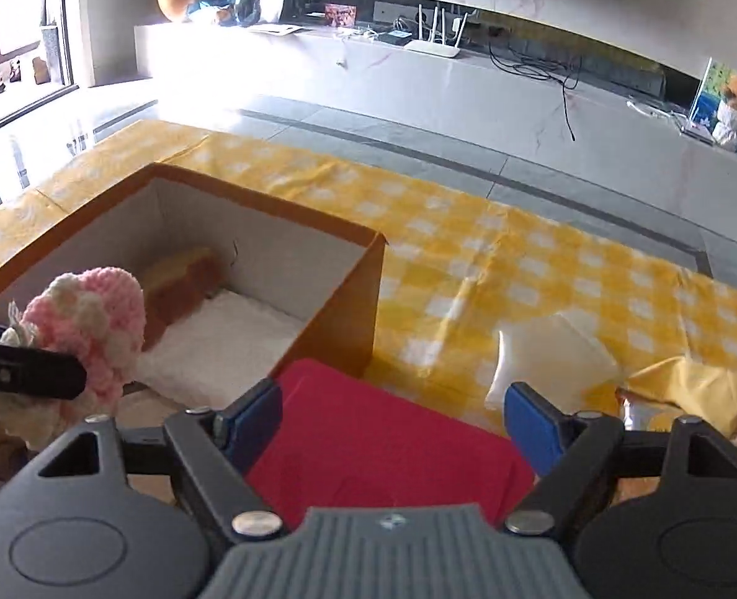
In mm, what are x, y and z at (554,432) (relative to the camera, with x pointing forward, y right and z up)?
(95, 41, -30)

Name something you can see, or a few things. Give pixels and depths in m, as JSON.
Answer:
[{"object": "box", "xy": [340, 289], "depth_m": 0.247}, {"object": "yellow bag", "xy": [694, 382], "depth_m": 0.292}, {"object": "white pouch", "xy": [551, 357], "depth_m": 0.348}, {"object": "foil packet", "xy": [644, 407], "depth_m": 0.305}]

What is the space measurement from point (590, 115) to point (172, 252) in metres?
1.469

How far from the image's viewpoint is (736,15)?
3.423 ft

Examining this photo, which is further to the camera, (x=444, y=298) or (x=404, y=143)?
(x=404, y=143)

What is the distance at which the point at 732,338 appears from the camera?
39.6cm

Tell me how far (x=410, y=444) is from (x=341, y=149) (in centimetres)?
145.8

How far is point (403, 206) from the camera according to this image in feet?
1.713

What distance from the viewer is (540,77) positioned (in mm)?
1420

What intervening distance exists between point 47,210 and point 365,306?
0.457m

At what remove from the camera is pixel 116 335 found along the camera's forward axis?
0.181m

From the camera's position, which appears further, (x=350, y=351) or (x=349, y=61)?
(x=349, y=61)

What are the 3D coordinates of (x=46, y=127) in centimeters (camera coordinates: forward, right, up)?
(172.3, -155.5, 79.3)

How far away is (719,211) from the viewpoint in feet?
4.325

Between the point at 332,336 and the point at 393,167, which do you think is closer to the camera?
the point at 332,336

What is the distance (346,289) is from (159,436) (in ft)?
0.565

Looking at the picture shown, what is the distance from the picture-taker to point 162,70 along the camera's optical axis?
2.026 metres

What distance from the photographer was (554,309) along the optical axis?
0.410m
